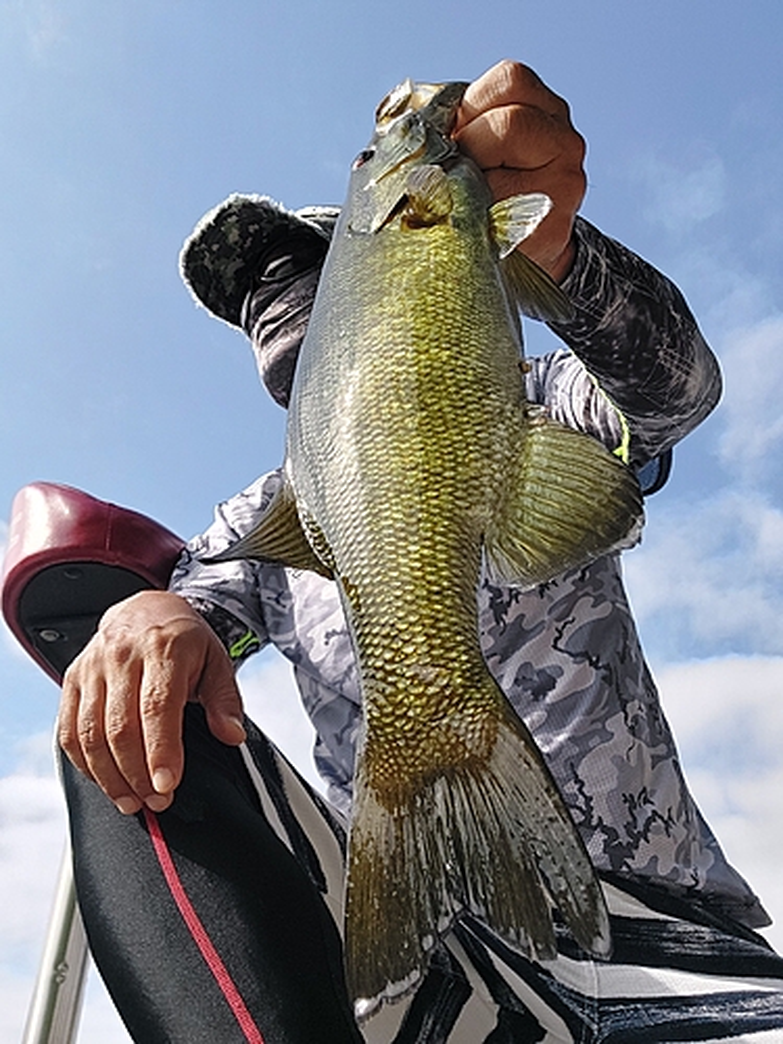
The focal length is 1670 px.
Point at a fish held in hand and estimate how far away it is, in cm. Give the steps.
Location: (429, 539)
Edges: (410, 82), (416, 984)
Apparent size = √((416 - 410)² + (984 - 82)²) = 902 px
Actual size ≈ 43.0 cm
Distance = focal length × actual size / apparent size = 1670 × 43.0 / 902 = 79.6 cm
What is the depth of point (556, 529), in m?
0.798
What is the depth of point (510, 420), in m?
0.812
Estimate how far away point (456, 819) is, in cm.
74.9
